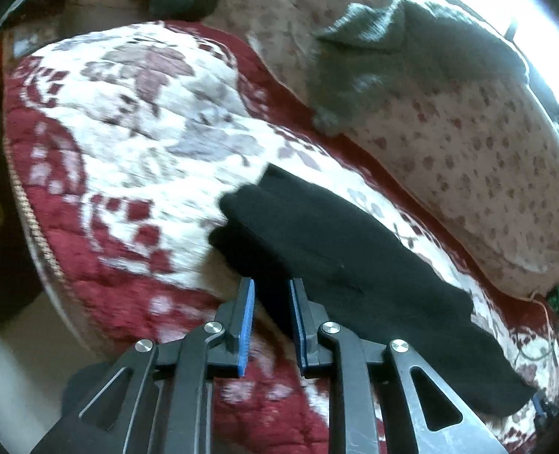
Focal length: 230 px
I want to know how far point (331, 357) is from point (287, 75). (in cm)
53.0 cm
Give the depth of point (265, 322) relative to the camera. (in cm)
15.0 cm
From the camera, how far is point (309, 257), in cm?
15.5 cm
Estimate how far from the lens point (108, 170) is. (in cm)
19.4 cm
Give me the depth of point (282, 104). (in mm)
417 mm
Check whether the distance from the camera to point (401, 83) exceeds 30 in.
no
